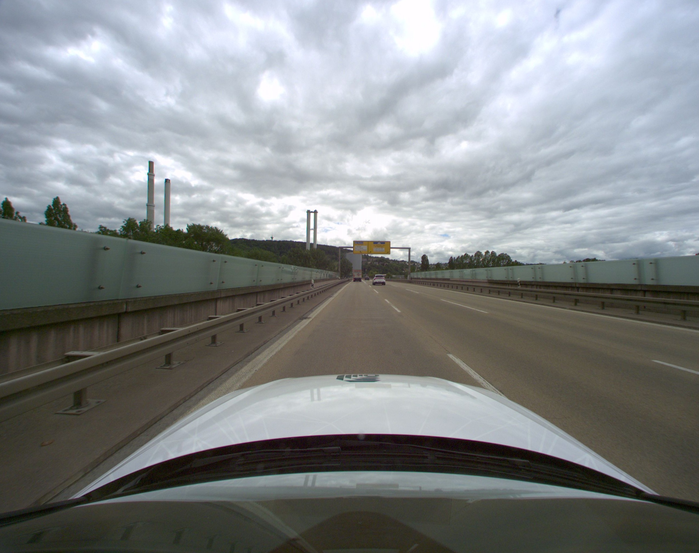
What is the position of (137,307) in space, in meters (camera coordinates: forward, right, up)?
(4.59, -3.80, -0.57)

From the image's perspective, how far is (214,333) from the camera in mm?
4851

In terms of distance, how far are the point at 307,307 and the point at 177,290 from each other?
263 inches

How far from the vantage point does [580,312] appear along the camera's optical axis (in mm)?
10316

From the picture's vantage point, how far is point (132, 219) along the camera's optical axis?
3961 cm

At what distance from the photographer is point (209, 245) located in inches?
2017

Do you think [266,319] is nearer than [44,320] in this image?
No

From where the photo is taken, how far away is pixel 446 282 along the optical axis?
109 feet

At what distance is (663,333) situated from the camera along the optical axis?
6628mm

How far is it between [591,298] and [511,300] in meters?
4.53

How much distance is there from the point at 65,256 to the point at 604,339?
10.2m

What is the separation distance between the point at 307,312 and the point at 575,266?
13.7m

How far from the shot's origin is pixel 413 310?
11.5 meters

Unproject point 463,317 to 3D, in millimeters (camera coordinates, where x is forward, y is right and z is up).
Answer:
(9567, 3974, -1533)

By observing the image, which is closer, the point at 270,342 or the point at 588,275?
the point at 270,342

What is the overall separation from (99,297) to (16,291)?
3.52 feet

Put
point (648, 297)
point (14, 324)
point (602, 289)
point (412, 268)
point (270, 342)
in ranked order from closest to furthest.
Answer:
point (14, 324) → point (270, 342) → point (648, 297) → point (602, 289) → point (412, 268)

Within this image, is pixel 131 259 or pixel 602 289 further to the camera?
pixel 602 289

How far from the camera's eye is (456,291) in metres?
23.7

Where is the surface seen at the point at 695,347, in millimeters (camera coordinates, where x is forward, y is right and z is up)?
(5431, 7072, -1476)

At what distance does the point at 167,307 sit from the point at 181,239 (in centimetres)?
4612

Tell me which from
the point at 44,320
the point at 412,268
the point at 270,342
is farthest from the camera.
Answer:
the point at 412,268

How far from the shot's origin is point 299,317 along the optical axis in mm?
9731
